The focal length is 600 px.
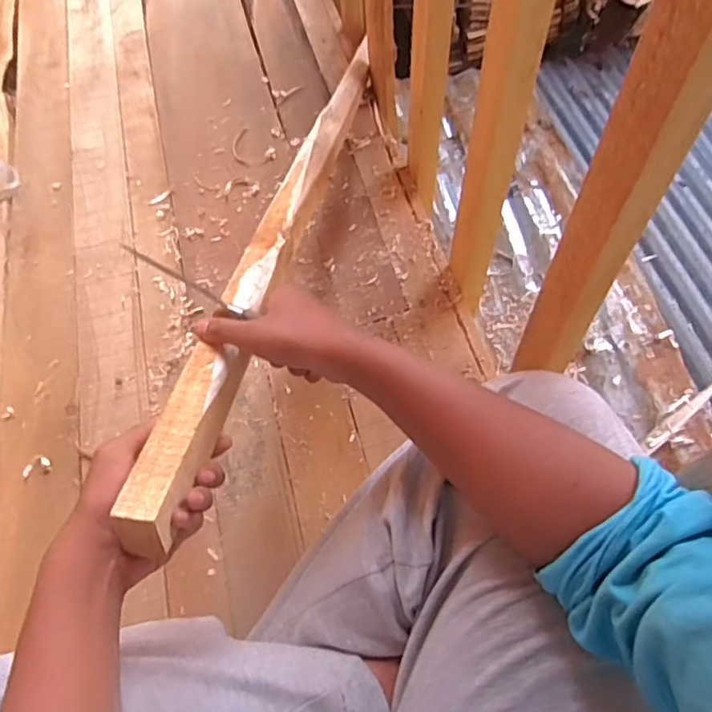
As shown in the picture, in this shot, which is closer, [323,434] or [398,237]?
[323,434]

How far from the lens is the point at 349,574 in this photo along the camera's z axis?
0.493 m

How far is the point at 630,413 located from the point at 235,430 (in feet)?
2.912

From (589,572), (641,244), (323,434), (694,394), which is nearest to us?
(589,572)

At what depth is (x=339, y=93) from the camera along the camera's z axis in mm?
879

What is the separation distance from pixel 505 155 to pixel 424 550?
0.399 metres

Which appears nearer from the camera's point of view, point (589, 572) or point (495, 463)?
point (589, 572)

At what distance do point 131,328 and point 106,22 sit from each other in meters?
0.737

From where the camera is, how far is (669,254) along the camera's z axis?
1.431 meters

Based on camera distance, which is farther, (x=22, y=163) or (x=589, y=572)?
(x=22, y=163)

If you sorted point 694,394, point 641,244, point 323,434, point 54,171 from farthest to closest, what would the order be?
point 641,244 > point 694,394 > point 54,171 > point 323,434

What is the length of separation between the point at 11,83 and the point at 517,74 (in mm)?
969

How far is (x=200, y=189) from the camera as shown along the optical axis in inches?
35.87

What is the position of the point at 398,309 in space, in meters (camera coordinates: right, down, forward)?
(0.057, -0.063, 0.803)

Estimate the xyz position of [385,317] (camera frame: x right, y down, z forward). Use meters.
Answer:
(0.039, -0.051, 0.795)

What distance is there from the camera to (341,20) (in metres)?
1.124

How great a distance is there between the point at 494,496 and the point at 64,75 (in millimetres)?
1091

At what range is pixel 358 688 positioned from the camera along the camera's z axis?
47.4cm

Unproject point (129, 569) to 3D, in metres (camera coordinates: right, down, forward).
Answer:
(-0.160, 0.151, 0.422)

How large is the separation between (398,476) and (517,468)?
111mm

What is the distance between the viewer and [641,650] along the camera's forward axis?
33.3 centimetres

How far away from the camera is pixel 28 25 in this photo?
116.1 cm

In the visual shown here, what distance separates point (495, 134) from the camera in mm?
599
